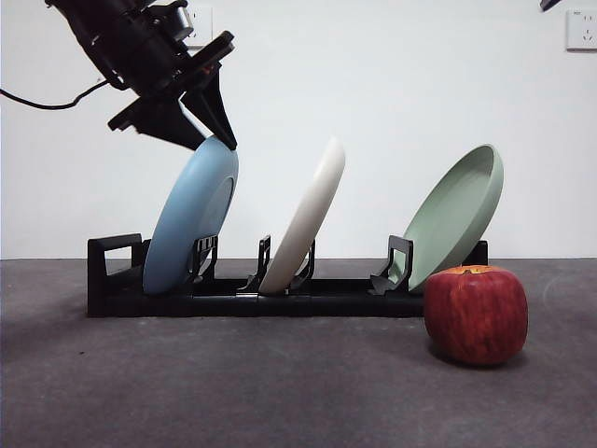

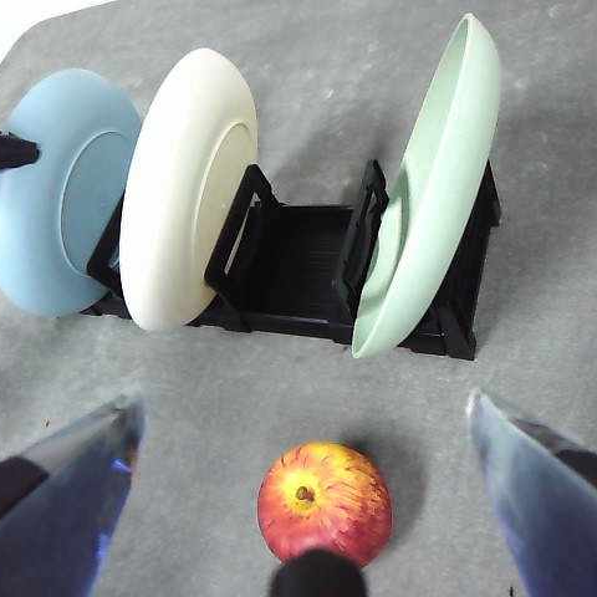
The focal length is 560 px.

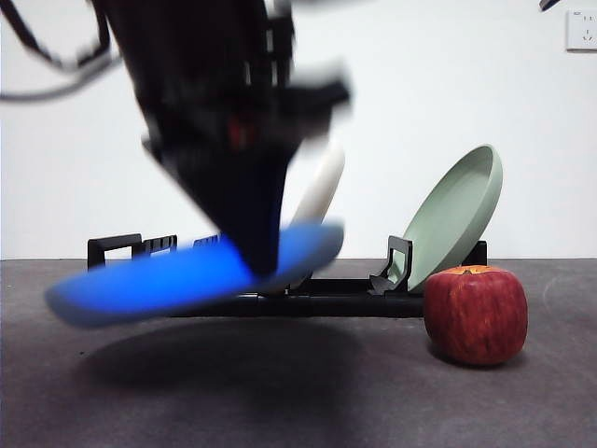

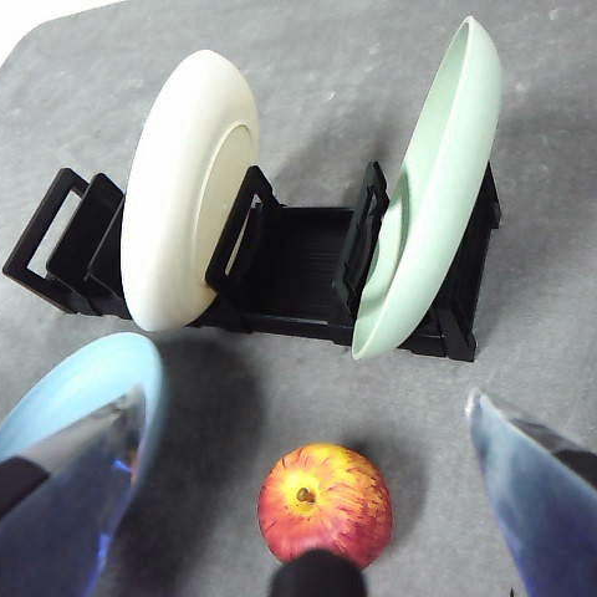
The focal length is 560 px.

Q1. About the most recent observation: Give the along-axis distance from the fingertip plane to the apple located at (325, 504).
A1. 121 mm

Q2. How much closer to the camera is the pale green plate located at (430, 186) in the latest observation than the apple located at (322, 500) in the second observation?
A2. 60 mm

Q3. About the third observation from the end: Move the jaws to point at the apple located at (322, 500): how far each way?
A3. 7 mm right, 136 mm down

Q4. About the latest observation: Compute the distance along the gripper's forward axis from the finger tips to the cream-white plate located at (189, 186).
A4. 212 mm

